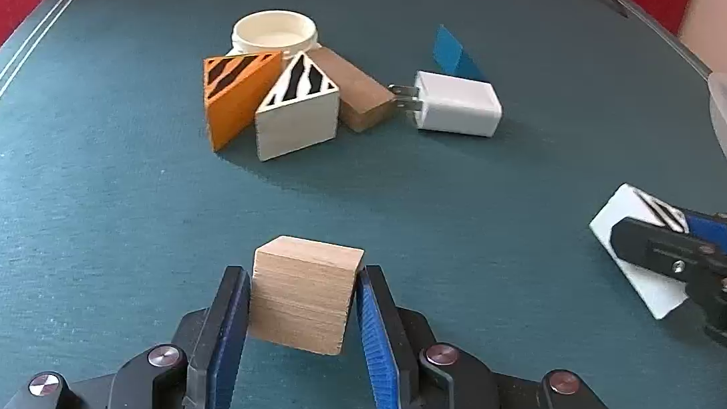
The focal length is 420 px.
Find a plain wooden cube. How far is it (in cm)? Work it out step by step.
Position in the image: (305, 295)
Edges: (251, 285), (350, 304)
Apparent size = sqrt((350 - 251)**2 + (304 - 285)**2) = 101 px
Actual size ~ 2.9 cm
Distance = focal length * actual size / apparent size = 420 * 2.9 / 101 = 12.1 cm
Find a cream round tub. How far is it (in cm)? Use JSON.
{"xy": [275, 33], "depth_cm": 24.8}
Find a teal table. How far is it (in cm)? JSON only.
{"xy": [90, 182], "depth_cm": 18.5}
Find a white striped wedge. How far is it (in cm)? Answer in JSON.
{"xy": [299, 114], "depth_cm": 18.6}
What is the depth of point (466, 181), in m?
0.192
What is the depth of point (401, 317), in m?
0.098
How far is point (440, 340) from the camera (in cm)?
13.8
